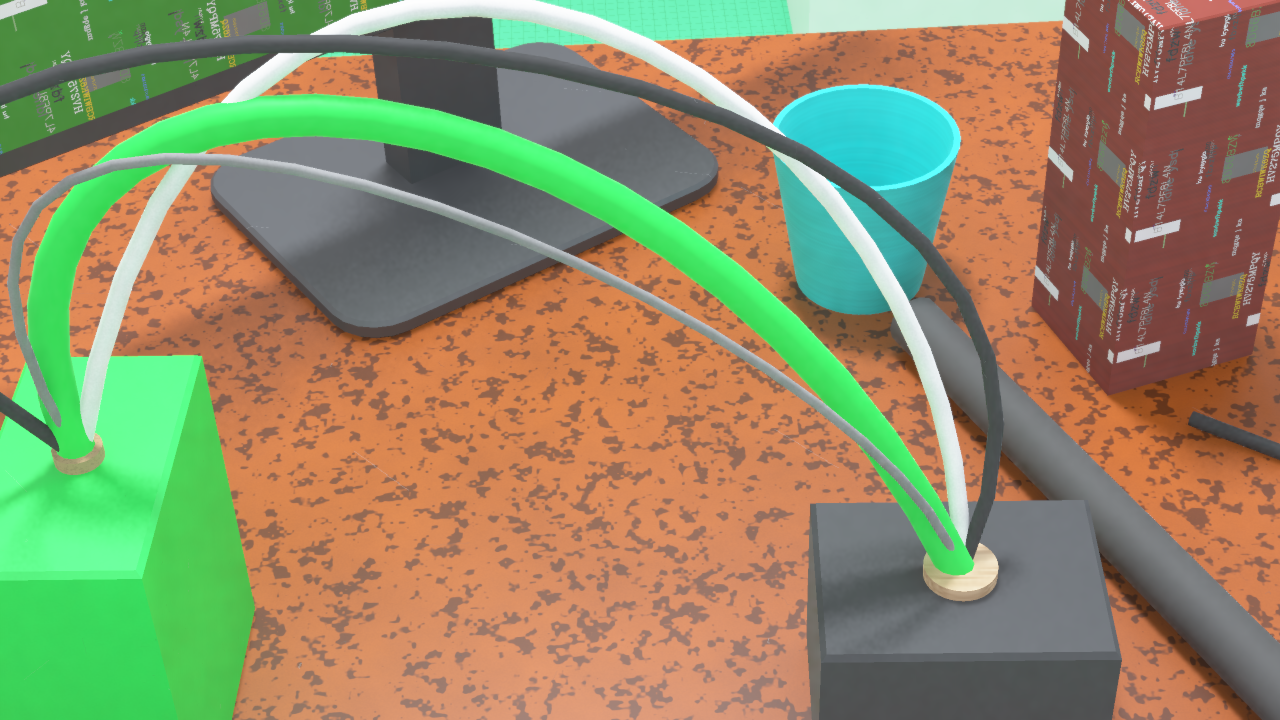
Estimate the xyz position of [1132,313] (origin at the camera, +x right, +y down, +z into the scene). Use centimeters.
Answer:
(21.2, -2.0, 91.3)

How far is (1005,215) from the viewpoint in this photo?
1047mm

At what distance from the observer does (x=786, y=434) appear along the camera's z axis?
0.93 metres

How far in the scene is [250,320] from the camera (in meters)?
1.00

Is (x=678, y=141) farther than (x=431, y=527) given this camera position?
Yes

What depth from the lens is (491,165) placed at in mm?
675

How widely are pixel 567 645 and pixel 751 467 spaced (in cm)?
12.6

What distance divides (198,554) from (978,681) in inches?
11.00

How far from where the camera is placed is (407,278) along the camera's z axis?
3.300ft

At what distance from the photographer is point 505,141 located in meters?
0.67

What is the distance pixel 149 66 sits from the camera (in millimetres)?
926

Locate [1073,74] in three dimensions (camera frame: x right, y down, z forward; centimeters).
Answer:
(18.3, -12.0, 89.6)

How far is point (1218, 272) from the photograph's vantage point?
3.009 feet

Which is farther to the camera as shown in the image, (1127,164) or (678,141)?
(678,141)

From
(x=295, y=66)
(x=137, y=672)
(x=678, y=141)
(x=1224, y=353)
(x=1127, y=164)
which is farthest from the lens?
(x=678, y=141)

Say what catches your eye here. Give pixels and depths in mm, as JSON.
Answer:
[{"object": "monitor", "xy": [336, 228], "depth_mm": 1039}]
